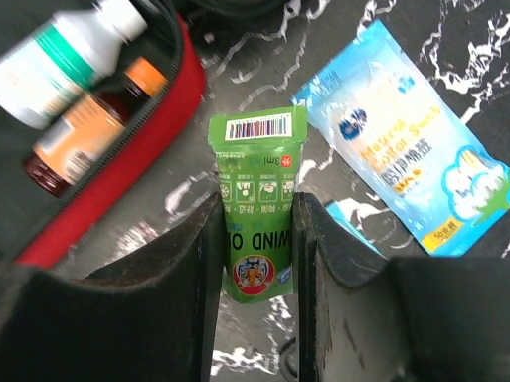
The white bottle at [35, 81] width (meters)? Format: JSON
Answer:
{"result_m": 0.045}
At what distance from the camera does the orange cap at [143, 74] appear (meters)? Format: JSON
Answer:
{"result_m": 0.250}
distance from camera to the white bottle at [35, 81] (meters)? Format: JSON
Answer:
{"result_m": 0.234}
Report the longest visible dimension of the white bottle at [35, 81]. Give it in meters. Format: JSON
Answer:
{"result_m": 0.099}
